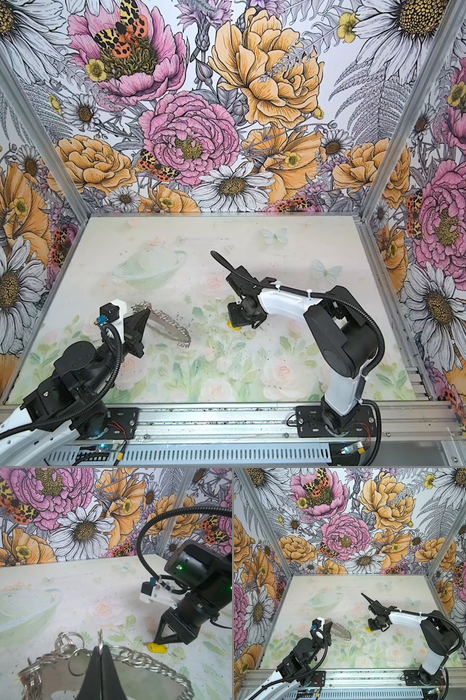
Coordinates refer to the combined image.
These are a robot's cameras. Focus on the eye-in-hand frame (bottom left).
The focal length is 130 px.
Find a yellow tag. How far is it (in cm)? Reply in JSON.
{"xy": [157, 648], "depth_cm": 32.6}
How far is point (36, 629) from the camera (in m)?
0.329
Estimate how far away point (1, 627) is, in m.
0.321
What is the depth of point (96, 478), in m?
0.554
